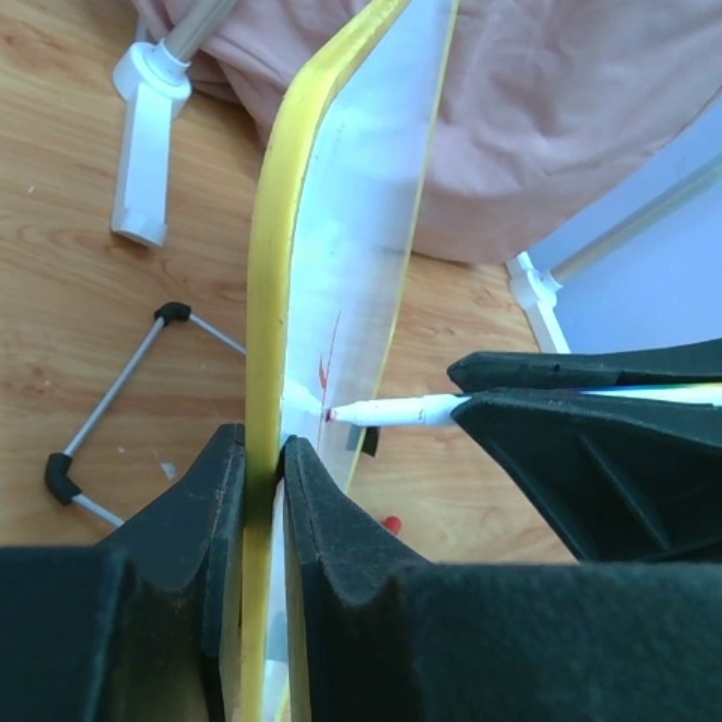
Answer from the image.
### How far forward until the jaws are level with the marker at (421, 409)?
35 mm.

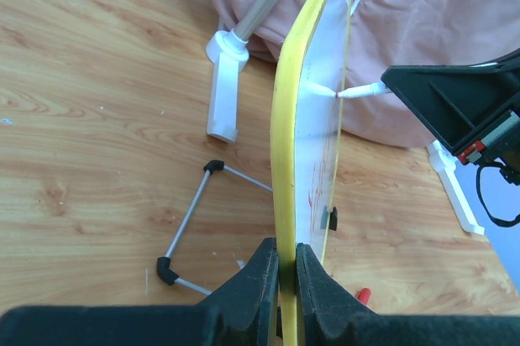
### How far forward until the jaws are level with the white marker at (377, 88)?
175 mm.

